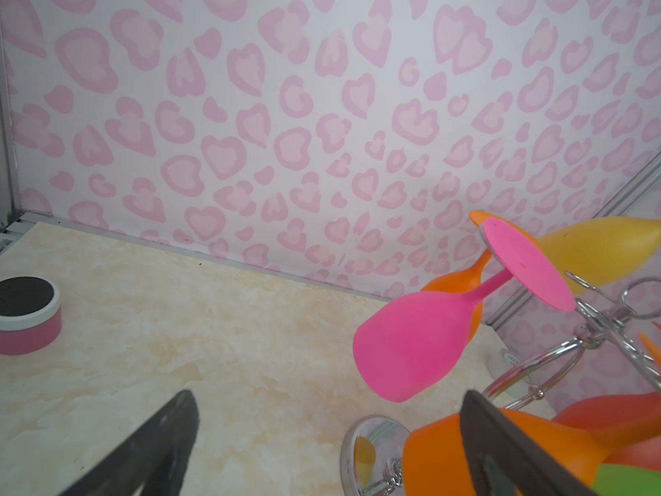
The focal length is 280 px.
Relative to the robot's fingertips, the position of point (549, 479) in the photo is lower.
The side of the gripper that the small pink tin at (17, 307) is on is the left.
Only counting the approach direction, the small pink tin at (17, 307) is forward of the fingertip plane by 18 cm.
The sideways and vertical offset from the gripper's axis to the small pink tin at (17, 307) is 32 cm left and 9 cm down.
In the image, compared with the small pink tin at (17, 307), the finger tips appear lower.
